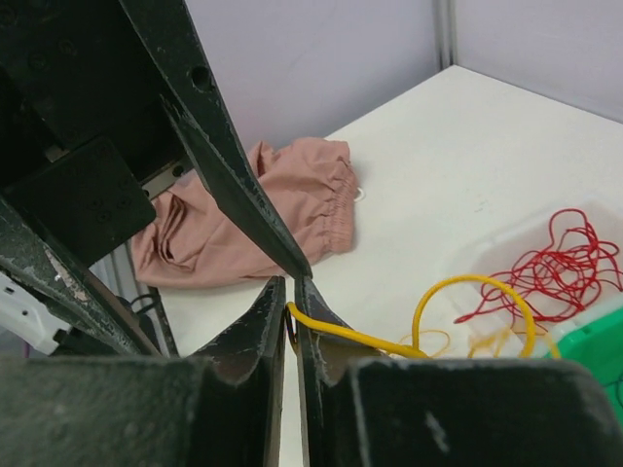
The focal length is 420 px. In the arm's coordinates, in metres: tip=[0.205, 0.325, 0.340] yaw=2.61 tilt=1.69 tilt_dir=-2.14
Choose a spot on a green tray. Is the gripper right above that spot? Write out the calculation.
Green tray: at (620, 345)
Spot straight below the gripper: below the image
Offset right in the image: about 0.217 m
Offset up in the image: about 0.106 m
Image right, in the arm's axes = (cos(yaw), sin(yaw)) = (cos(2.61), sin(2.61)) = (-0.862, 0.507)
Image up, in the arm's axes = (-sin(yaw), cos(yaw)) = (-0.507, -0.862)
Move = offset right * image right + offset up * image up = 0.217 * (-0.862, 0.507) + 0.106 * (-0.507, -0.862) = (-0.241, 0.019) m
New position = tip + move = (0.205, 0.325) + (-0.241, 0.019) = (-0.036, 0.344) m
Distance to move = sqrt((-0.241)^2 + 0.019^2) = 0.242 m
Lined up (within 0.02 m)? 0.242 >= 0.02, so no
